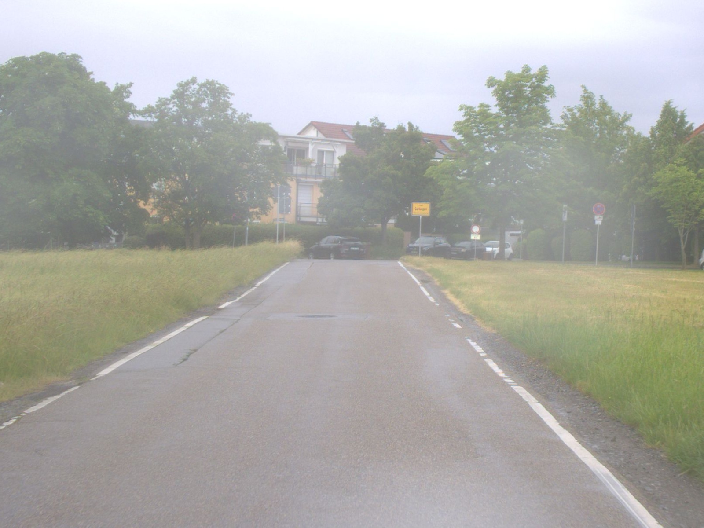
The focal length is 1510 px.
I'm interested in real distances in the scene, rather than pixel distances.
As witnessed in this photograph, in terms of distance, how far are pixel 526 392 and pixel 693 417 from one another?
12.0ft

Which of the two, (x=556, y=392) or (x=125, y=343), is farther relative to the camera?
(x=125, y=343)

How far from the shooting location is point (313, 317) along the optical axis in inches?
1053

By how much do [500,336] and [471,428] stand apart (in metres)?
10.8

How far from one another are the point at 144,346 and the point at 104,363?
233cm

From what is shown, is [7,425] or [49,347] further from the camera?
[49,347]

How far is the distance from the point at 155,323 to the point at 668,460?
14.5m

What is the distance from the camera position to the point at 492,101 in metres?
75.8

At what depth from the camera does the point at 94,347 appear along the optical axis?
19483mm

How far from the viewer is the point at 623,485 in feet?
31.4

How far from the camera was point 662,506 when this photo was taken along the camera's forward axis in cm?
898

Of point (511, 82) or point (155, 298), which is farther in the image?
point (511, 82)

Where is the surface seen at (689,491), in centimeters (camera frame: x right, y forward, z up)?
(213, 950, -143)

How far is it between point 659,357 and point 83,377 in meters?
6.33

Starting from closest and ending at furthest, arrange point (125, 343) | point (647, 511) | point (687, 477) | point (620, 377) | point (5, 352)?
point (647, 511), point (687, 477), point (620, 377), point (5, 352), point (125, 343)

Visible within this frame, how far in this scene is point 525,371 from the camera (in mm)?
17875

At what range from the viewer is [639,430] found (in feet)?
40.9

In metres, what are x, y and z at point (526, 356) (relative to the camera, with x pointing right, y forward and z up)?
(2.26, 19.58, -1.19)

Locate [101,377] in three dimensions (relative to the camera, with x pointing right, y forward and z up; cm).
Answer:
(-270, 1631, -122)

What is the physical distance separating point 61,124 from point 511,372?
63414mm

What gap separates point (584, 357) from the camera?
17205 mm

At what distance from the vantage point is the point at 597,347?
1830 cm

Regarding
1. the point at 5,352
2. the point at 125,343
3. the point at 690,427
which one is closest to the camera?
the point at 690,427
